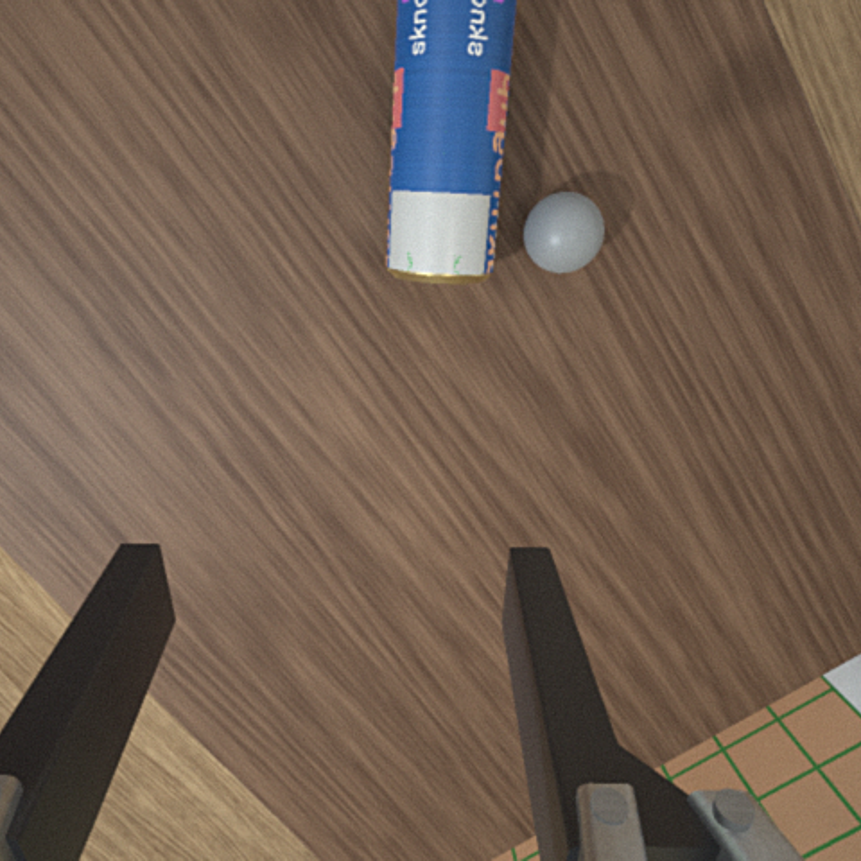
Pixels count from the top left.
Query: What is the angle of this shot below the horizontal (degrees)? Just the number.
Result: 71
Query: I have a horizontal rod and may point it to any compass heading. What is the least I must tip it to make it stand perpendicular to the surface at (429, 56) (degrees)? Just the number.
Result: 60
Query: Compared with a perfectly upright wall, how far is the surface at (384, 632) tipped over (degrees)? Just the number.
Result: 90
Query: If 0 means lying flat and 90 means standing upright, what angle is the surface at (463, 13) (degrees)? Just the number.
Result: 0
